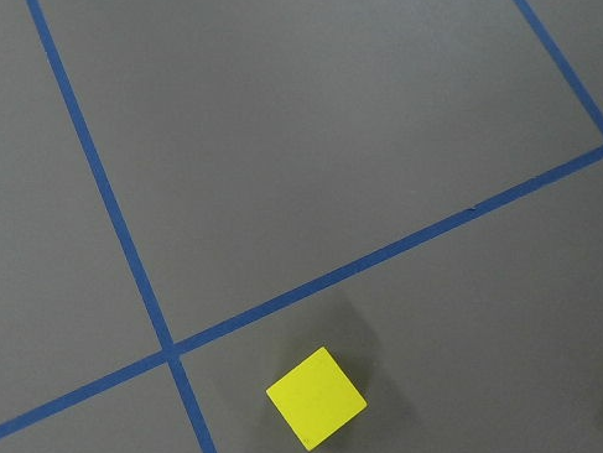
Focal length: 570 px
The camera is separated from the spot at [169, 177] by 48.3 cm.
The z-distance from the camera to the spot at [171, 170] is 48.5 cm.
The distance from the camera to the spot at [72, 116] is 49.7 cm.
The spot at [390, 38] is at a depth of 51.4 cm.
